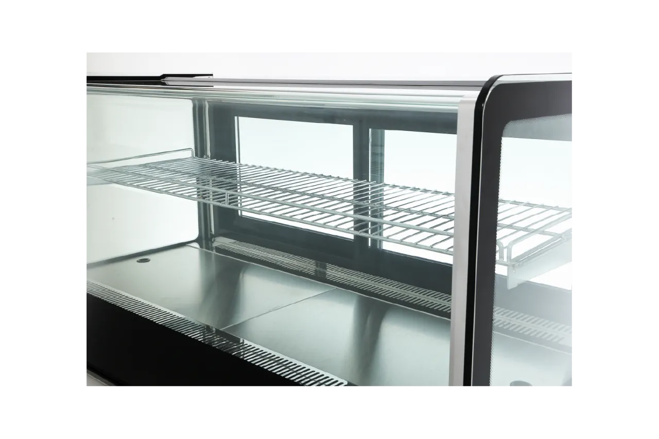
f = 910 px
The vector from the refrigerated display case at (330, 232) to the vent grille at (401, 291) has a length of 0.2 m.
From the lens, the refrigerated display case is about 1.8 m away.
